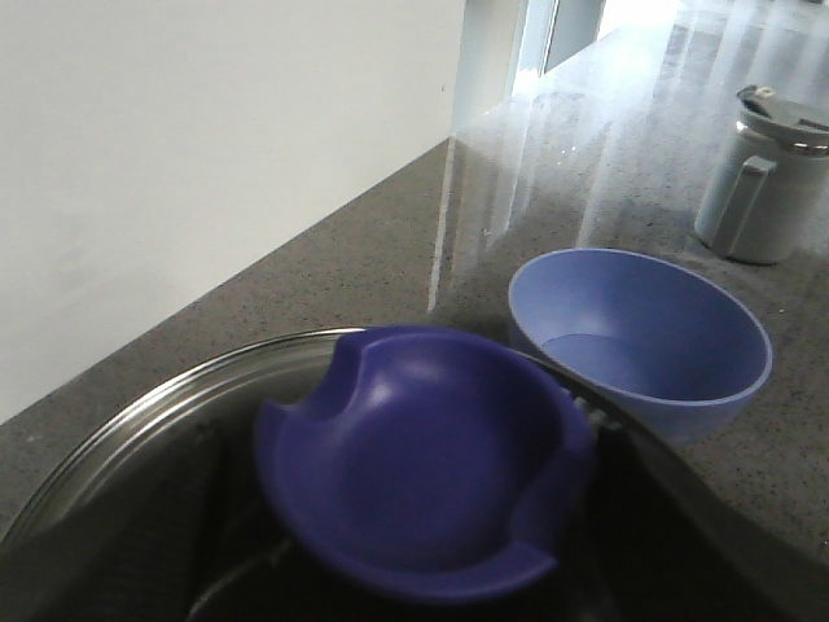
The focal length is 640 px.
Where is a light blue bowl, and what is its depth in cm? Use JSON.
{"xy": [663, 342], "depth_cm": 43.4}
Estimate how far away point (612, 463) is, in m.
0.105
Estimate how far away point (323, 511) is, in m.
0.111
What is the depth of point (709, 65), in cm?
113.8
